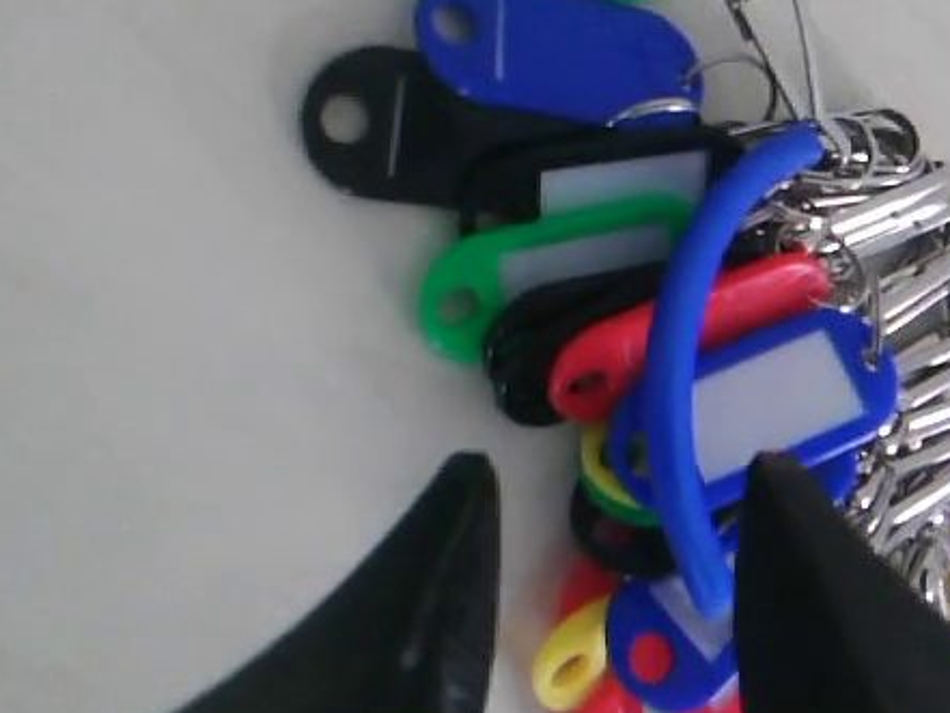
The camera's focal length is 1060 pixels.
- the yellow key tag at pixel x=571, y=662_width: 0.010 m.
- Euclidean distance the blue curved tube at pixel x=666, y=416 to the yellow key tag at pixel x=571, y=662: 0.049 m.
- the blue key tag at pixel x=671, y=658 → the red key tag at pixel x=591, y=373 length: 0.044 m.
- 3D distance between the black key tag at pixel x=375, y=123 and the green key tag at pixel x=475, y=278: 0.026 m.
